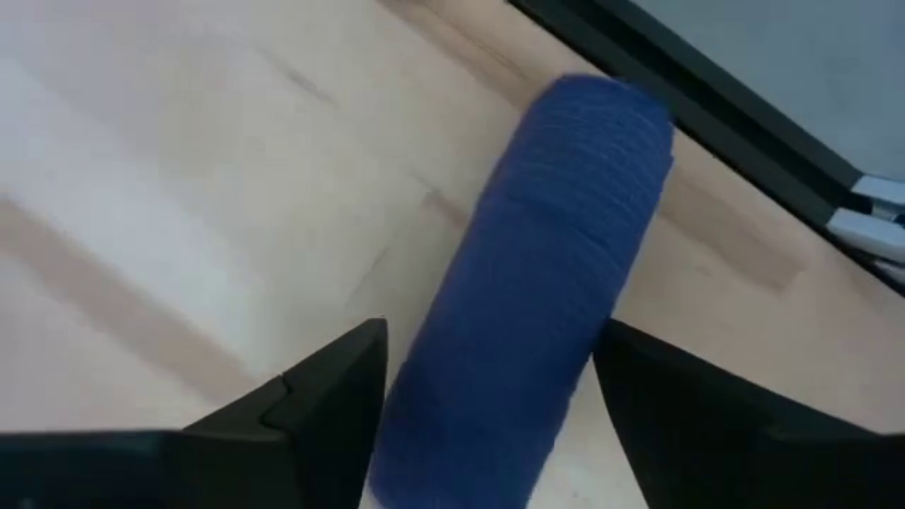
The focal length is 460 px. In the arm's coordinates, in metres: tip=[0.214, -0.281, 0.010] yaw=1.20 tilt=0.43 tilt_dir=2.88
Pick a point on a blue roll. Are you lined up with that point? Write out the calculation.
Blue roll: pixel (530, 296)
Spot straight below the gripper: (497, 338)
Gap right in the image ≈ 0.008 m
Gap up in the image ≈ 0.011 m
Image right, in the arm's axes = (cos(yaw), sin(yaw)) = (cos(1.20), sin(1.20)) = (0.362, 0.932)
Image up, in the arm's axes = (-sin(yaw), cos(yaw)) = (-0.932, 0.362)
Move = gap right × image right + gap up × image up = 0.008 × (0.362, 0.932) + 0.011 × (-0.932, 0.362) = (-0.007, 0.011) m
Goal = tip + move = (0.214, -0.281) + (-0.007, 0.011) = (0.207, -0.270) m
Distance to move = √((-0.007)² + 0.011²) = 0.013 m
Lined up (within 0.02 m)? 0.013 < 0.02, so yes
